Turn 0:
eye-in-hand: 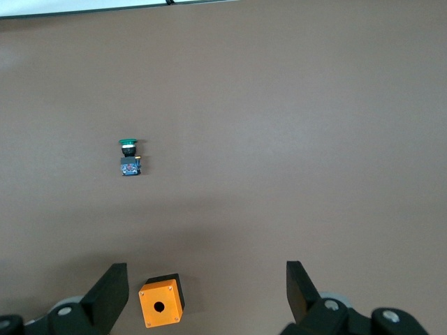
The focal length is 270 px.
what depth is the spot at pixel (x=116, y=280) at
around 13.4 centimetres
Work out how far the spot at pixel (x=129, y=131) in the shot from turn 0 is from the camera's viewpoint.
around 60.7 centimetres
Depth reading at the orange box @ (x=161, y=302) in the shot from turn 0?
around 56.5 centimetres
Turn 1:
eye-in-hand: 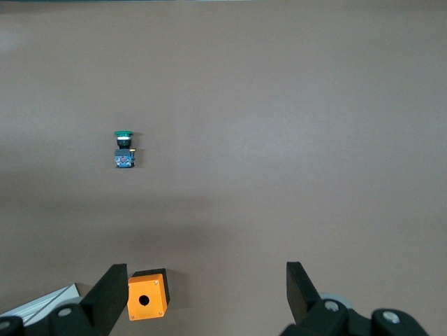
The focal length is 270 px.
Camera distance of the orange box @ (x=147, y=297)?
around 56.8 centimetres
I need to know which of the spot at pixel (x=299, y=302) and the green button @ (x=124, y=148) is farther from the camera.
the green button @ (x=124, y=148)
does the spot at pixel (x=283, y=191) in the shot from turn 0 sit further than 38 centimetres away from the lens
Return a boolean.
true
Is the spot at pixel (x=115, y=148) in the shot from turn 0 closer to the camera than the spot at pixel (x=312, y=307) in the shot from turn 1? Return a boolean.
false
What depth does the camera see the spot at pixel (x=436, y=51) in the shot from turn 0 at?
around 57.8 centimetres
